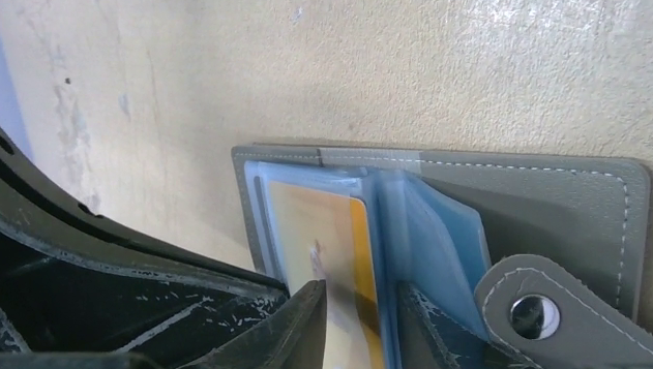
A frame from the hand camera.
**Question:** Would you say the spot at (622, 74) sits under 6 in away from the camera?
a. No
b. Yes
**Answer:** b. Yes

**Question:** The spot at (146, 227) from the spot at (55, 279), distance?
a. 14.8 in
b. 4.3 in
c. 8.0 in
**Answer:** c. 8.0 in

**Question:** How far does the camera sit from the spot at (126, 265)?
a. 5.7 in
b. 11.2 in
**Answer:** a. 5.7 in

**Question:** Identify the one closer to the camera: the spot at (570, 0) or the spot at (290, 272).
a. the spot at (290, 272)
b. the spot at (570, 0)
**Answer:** b. the spot at (570, 0)

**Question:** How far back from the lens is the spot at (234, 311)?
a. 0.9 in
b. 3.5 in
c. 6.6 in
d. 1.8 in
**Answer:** c. 6.6 in

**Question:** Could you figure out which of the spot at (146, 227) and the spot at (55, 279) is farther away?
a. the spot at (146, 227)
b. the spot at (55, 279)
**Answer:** a. the spot at (146, 227)

